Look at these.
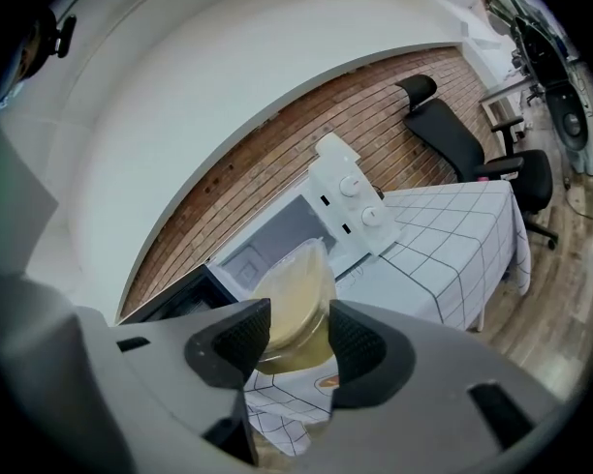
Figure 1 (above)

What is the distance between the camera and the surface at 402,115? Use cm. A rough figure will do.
I'd estimate 62 centimetres.
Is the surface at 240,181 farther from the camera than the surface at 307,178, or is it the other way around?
The surface at 240,181 is farther.
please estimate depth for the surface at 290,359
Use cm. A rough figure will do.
Roughly 12 centimetres from the viewpoint.
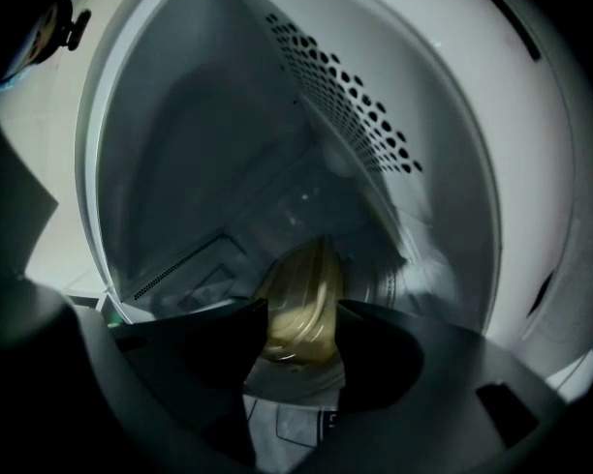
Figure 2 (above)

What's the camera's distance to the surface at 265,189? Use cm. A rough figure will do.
I'd say 28 centimetres.
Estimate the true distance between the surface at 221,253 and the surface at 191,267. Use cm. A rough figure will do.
They're about 8 centimetres apart.
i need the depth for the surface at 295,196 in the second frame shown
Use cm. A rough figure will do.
It's 28 centimetres away.
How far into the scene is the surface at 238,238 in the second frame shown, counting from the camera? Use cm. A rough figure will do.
That's 35 centimetres.
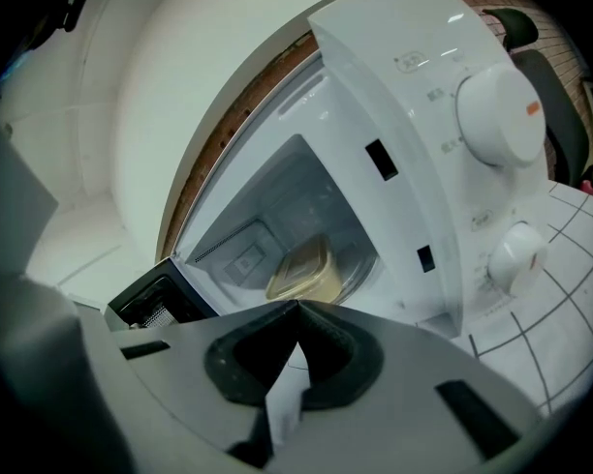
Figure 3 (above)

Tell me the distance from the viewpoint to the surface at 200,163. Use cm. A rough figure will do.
Somewhere near 67 centimetres.
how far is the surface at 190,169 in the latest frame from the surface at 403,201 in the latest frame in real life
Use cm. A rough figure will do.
About 94 centimetres apart.
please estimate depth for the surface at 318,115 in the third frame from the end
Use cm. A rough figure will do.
Maybe 66 centimetres.
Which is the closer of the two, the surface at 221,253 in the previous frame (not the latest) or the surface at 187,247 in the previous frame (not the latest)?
The surface at 187,247 in the previous frame (not the latest) is closer to the camera.
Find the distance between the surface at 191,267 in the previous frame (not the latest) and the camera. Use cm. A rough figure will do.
Looks like 24 centimetres.
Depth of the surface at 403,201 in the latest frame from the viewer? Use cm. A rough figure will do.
Maybe 8 centimetres.
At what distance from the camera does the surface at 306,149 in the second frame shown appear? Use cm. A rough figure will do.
Around 23 centimetres.
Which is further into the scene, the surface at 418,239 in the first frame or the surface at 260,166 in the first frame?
The more distant is the surface at 260,166 in the first frame.
